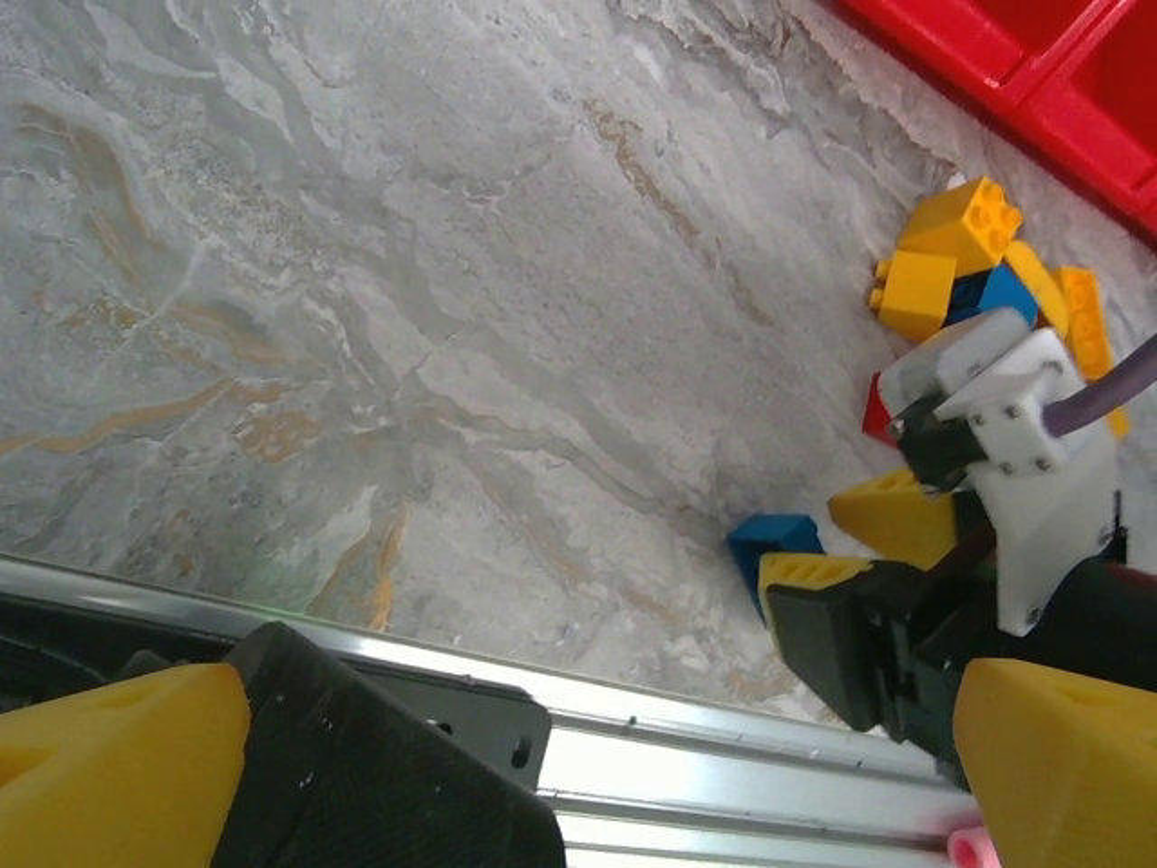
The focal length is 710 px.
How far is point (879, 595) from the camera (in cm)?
21.2
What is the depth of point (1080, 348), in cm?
39.0
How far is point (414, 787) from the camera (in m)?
0.115
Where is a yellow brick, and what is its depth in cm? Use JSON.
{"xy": [966, 225], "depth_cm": 33.0}
